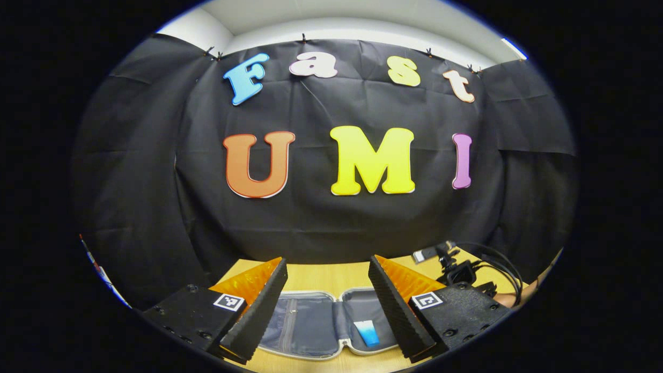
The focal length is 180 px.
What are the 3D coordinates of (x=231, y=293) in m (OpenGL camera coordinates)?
(-0.059, -0.072, -0.069)

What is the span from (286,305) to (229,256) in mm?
444

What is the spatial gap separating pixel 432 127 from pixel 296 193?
0.671m

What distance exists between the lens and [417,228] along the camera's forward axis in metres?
0.647

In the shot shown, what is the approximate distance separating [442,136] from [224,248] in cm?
115.2

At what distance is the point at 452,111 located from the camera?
2.031 feet

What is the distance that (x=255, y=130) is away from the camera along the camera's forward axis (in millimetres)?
607

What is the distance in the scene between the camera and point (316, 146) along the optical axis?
24.38 inches

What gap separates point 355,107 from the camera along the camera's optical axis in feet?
2.023

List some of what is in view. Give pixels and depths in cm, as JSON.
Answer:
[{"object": "black cloth wall", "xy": [321, 222], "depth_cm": 63.2}]

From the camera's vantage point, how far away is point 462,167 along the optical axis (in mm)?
628

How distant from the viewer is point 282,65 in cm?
58.7

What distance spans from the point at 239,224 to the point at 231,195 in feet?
0.458

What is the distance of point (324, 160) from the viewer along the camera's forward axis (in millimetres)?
622

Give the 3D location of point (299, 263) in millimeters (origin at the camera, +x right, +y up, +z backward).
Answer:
(-134, -370, -641)
